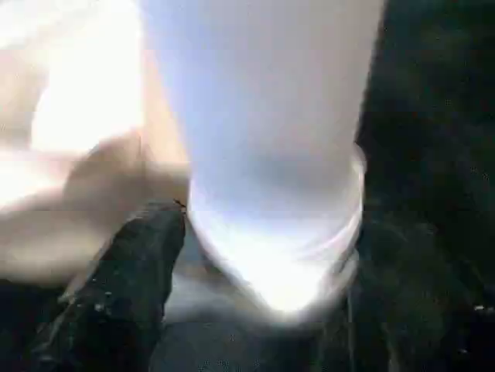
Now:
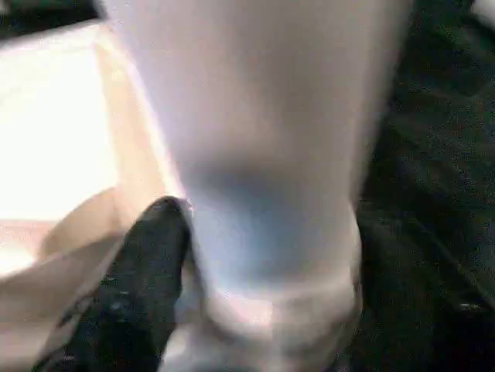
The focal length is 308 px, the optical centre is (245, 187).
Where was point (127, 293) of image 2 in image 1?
on the gripper
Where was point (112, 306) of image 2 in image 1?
on the gripper
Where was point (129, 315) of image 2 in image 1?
on the gripper
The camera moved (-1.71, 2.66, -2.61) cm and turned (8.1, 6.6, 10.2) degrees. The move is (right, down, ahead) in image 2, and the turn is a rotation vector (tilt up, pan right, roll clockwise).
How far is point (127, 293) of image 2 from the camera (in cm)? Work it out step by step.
Match in image 1: it moves with the camera, so can't triangulate
Depth ≈ 6.2 cm
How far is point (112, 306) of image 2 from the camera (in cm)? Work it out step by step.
Match in image 1: it moves with the camera, so can't triangulate
Depth ≈ 5.9 cm
